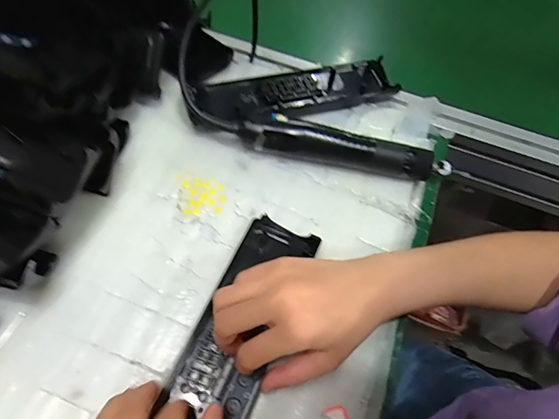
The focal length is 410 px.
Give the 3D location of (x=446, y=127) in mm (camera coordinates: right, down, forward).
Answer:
(195, -95, 479)

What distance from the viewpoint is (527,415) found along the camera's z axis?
27.6cm

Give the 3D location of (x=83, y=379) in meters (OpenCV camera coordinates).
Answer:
(-0.153, 0.132, 0.311)

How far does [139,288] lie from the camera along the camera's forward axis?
0.351 m

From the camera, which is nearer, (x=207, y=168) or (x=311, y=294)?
(x=311, y=294)

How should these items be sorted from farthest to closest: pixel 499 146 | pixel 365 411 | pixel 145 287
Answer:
pixel 499 146 → pixel 145 287 → pixel 365 411

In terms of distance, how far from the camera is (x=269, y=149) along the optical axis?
41.6cm

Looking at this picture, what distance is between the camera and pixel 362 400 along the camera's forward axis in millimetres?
320

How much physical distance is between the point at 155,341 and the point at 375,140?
281mm

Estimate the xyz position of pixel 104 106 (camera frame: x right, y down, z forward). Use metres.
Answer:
(-0.162, -0.095, 0.381)

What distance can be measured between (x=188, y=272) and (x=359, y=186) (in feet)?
0.631

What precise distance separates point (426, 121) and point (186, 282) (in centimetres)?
32.5

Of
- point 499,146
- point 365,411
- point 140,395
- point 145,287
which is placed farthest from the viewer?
point 499,146

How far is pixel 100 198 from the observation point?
0.386 m

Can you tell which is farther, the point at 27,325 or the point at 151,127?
the point at 151,127

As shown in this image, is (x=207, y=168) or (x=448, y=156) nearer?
(x=207, y=168)

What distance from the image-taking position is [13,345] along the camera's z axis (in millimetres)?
320

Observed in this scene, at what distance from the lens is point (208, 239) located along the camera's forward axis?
1.250 feet

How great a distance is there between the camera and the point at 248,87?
18.63 inches

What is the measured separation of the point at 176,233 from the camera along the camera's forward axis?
0.379 metres

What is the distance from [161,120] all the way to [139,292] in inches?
7.49

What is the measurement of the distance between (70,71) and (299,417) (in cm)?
35.1

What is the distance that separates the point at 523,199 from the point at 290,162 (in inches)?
12.43
